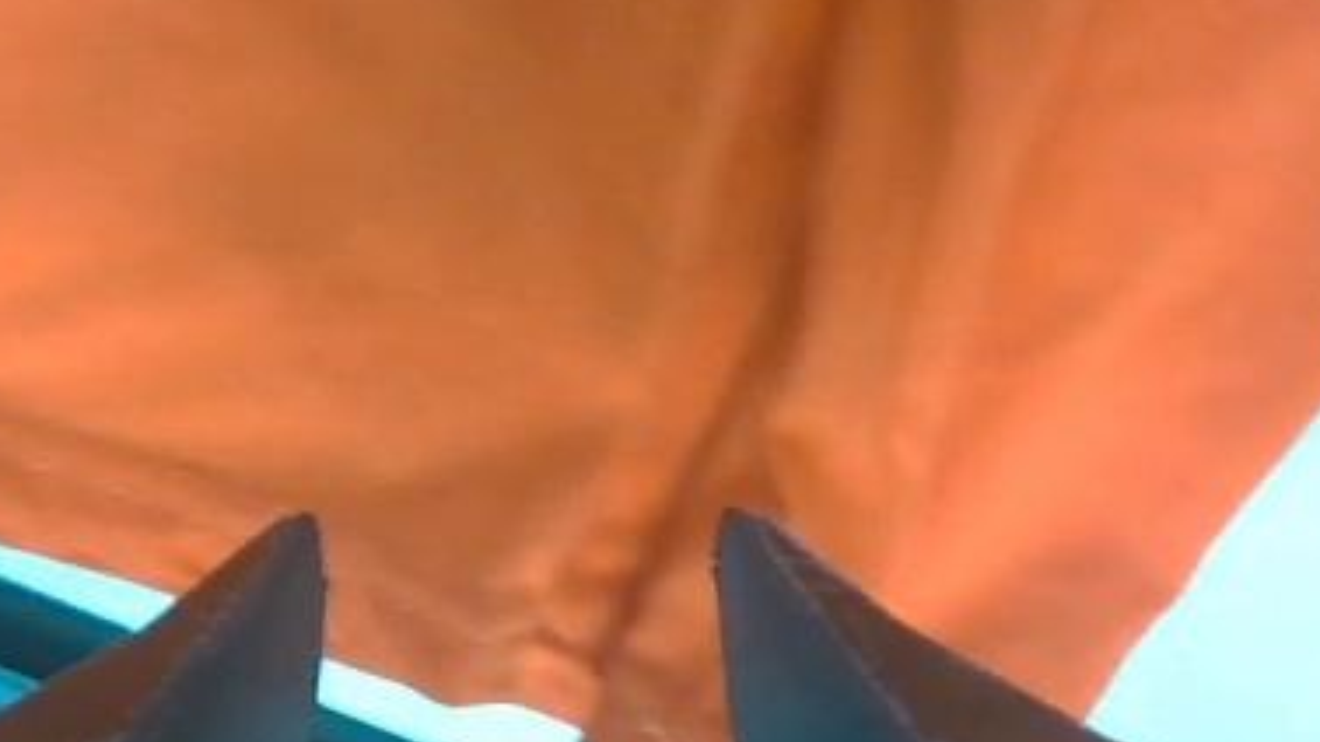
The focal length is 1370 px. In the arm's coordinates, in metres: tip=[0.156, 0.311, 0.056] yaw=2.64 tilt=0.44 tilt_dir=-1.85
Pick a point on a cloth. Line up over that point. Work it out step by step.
Cloth: pixel (512, 54)
Going straight down, the gripper lands at: (571, 384)
Error right in the image ≈ -0.008 m
Error up in the image ≈ 0.045 m
Image right, in the arm's axes = (cos(yaw), sin(yaw)) = (cos(2.64), sin(2.64)) = (-0.877, 0.481)
Image up, in the arm's axes = (-sin(yaw), cos(yaw)) = (-0.481, -0.877)
Move = error right × image right + error up × image up = -0.008 × (-0.877, 0.481) + 0.045 × (-0.481, -0.877) = (-0.015, -0.043) m
Goal = tip + move = (0.156, 0.311) + (-0.015, -0.043) = (0.141, 0.268) m
Distance to move = √((-0.015)² + (-0.043)²) = 0.046 m
Lined up to begin with (within 0.02 m)? 0.046 ≥ 0.02, so no
